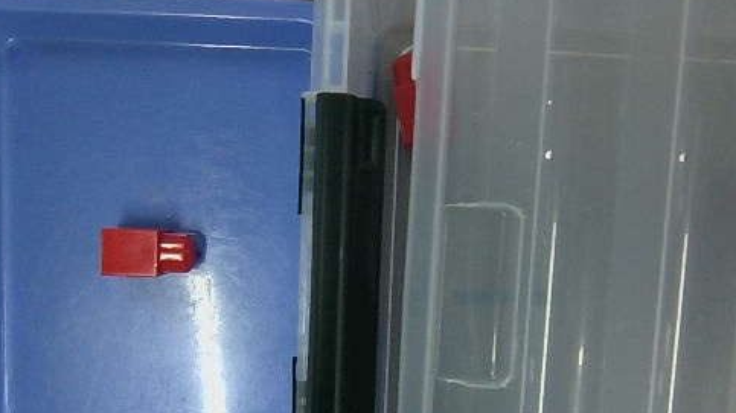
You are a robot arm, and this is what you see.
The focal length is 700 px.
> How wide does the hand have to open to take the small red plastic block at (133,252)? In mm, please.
The estimated width of the small red plastic block at (133,252) is 31 mm.
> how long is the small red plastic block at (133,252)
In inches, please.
At full length, the small red plastic block at (133,252) measures close to 2.3 in.
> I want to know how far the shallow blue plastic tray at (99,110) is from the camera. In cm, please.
Looking through the camera, the shallow blue plastic tray at (99,110) is about 47.8 cm away.
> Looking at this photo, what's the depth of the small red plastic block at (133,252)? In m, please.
Along the camera's viewing axis, the small red plastic block at (133,252) is 0.454 m out.
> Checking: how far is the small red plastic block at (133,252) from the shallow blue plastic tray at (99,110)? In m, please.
A string stretched from the small red plastic block at (133,252) to the shallow blue plastic tray at (99,110) would measure 0.104 m.
